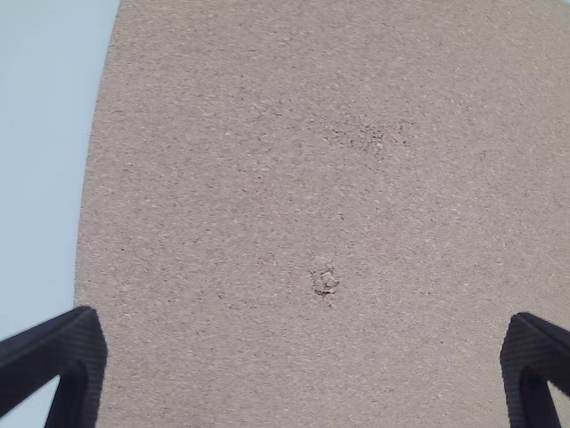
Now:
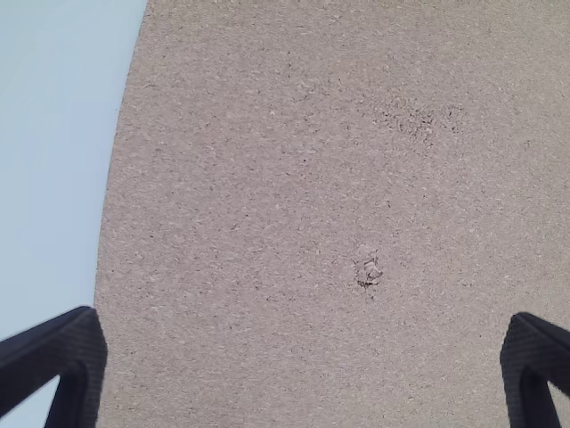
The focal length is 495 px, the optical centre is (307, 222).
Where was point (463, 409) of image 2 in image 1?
[429, 414]
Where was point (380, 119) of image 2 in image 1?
[331, 136]
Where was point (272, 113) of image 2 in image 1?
[227, 134]
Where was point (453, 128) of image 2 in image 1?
[405, 142]
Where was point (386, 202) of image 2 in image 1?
[340, 215]
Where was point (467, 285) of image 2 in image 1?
[425, 293]
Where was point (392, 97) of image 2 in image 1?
[342, 115]
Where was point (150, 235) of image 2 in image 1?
[121, 249]
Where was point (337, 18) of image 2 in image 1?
[287, 40]
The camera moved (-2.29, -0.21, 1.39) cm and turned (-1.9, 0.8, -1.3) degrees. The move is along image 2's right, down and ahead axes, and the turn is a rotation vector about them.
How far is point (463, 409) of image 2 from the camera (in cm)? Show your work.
In image 1: (429, 414)
Lens distortion: too large to triangulate
Estimated depth ≈ 23.7 cm
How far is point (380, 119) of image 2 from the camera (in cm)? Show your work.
In image 1: (331, 136)
Lens distortion: small
With the camera's turn undone = (331, 136) rotated by (1.9, -0.8, 1.3) degrees = (326, 120)
Parallax in x = 326 - 380 = -54 px
Pixels from centre = 326 - 307 = 19 px
Depth = (focal length × move right - pixels from centre × move ahead) / parallax = (495 × (-2.29) - 19 × 1.39) / (-54) = (-1133.55 - 26.41) / (-54) = -1159.96 / (-54) = 21.5 cm
